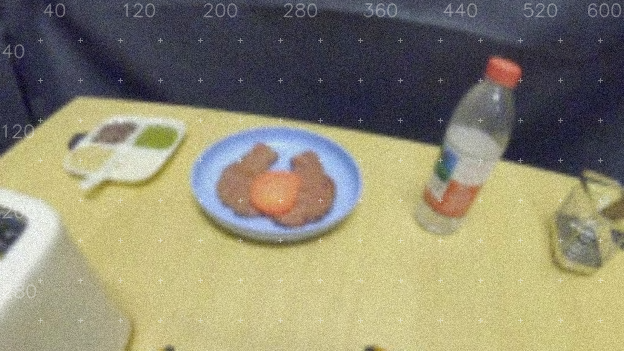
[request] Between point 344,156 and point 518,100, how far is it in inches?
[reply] 16.6 inches.
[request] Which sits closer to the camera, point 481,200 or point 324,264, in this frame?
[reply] Point 324,264.
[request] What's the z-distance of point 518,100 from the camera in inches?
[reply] 25.4 inches.
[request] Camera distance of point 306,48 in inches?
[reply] 26.0 inches.
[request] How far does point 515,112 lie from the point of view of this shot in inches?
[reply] 26.0 inches.
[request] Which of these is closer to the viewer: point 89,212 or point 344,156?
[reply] Point 89,212.
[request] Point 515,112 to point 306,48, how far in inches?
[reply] 17.2 inches.
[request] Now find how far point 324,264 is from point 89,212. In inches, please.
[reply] 12.1 inches.
